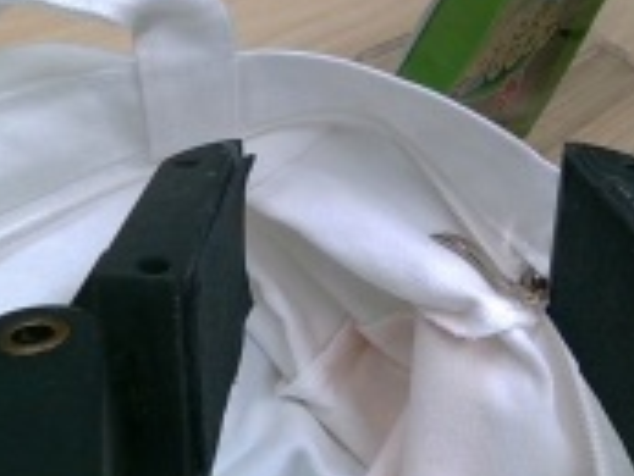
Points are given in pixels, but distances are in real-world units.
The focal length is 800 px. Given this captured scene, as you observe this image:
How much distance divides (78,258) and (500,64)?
5.91 inches

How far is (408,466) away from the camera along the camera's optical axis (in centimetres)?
20.6

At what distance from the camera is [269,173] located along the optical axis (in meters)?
0.220

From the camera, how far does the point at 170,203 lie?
9.3 centimetres

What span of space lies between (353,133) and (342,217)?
2.3 centimetres

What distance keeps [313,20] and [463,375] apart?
237 millimetres

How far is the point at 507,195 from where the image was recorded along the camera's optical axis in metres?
0.204

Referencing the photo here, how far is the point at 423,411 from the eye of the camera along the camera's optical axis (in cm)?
20.6

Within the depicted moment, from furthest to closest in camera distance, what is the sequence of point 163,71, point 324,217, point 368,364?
1. point 368,364
2. point 324,217
3. point 163,71

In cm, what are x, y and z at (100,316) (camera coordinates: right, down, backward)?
(-2.1, 0.7, -7.7)

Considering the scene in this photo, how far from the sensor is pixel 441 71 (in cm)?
25.6

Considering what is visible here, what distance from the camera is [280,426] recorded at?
22.8cm

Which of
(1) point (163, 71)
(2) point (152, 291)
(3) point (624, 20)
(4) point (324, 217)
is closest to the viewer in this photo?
(2) point (152, 291)

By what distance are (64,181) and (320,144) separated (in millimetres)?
68

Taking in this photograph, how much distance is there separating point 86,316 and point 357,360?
17.5 centimetres

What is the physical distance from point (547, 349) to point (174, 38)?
0.390 ft

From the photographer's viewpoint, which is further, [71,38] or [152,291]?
[71,38]

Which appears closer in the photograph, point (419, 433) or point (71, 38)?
point (419, 433)

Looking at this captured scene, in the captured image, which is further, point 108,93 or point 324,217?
point 324,217

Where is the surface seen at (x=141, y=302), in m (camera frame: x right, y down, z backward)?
(-0.017, 0.006, -0.077)

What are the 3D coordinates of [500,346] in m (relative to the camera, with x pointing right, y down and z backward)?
(0.046, 0.027, -0.201)

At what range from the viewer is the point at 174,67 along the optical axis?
0.612 ft

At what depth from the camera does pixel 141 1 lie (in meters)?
0.170
